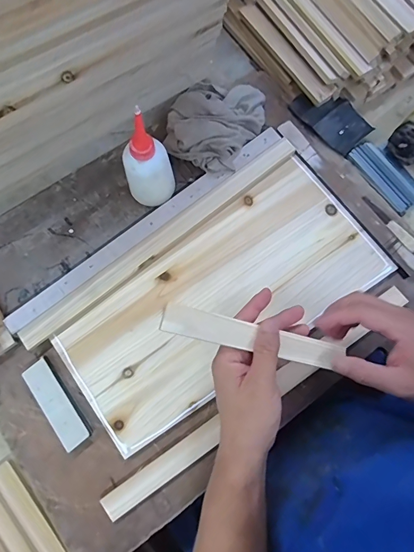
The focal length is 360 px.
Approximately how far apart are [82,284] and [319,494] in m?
0.356

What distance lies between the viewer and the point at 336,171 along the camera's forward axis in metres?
0.533

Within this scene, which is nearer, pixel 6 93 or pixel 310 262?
pixel 6 93

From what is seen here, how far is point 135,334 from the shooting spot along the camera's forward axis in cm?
45.9

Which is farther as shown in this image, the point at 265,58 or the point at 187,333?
the point at 265,58

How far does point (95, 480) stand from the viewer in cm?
42.5

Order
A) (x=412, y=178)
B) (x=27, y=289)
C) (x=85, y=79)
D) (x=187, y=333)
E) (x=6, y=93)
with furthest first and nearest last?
1. (x=412, y=178)
2. (x=27, y=289)
3. (x=85, y=79)
4. (x=6, y=93)
5. (x=187, y=333)

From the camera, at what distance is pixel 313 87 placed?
533 millimetres

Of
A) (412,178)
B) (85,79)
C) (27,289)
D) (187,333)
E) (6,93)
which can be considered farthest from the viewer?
(412,178)

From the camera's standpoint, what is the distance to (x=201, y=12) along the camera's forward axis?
44.0 cm

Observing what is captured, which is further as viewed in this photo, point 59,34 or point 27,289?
point 27,289

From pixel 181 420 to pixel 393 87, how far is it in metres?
0.598

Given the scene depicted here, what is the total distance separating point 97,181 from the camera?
0.525 meters

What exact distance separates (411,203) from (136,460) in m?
0.517

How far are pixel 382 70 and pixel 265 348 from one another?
18.81 inches

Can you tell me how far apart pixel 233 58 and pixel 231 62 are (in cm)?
1.1

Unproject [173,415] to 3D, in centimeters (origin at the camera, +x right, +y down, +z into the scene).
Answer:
(-4.0, 17.0, 43.6)

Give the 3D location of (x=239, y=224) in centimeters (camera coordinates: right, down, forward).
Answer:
(4.4, -7.1, 49.8)

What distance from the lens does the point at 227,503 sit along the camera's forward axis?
0.315 m

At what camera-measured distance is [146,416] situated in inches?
17.07

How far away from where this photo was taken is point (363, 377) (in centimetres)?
35.1

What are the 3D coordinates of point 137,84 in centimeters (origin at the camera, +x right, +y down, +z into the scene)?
(-9.5, -26.1, 48.8)

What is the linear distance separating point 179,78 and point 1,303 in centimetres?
41.1
